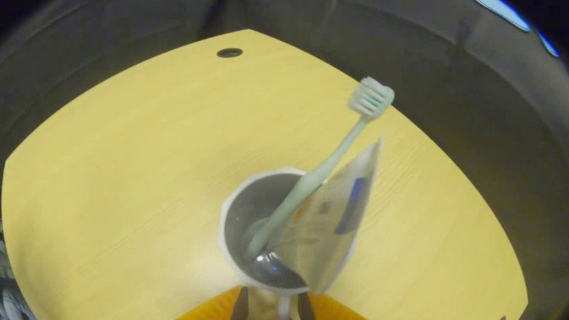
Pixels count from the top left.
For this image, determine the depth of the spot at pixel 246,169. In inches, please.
9.8 in
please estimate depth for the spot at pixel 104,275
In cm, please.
14.5 cm
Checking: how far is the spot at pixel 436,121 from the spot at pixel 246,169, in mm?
361 mm
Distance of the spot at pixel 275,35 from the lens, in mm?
551 mm
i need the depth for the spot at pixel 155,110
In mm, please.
285 mm
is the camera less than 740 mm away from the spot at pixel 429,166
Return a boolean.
true
